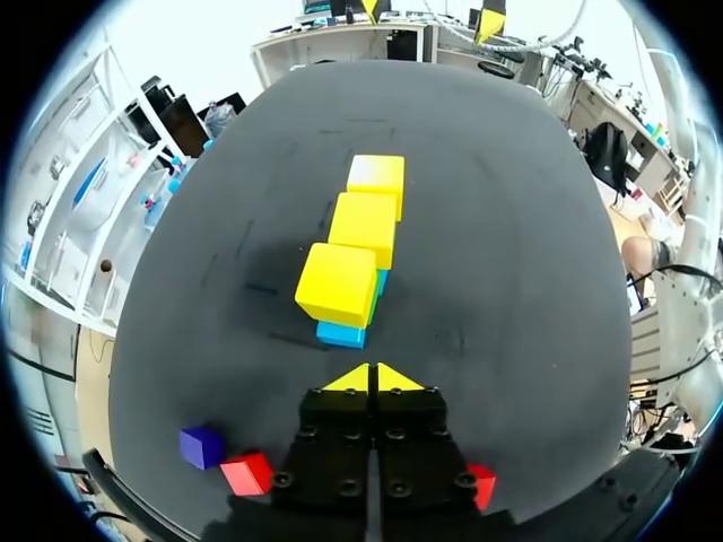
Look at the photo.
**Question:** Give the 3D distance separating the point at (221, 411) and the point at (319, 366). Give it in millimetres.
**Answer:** 108 mm

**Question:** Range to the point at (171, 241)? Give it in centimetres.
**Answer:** 24 cm

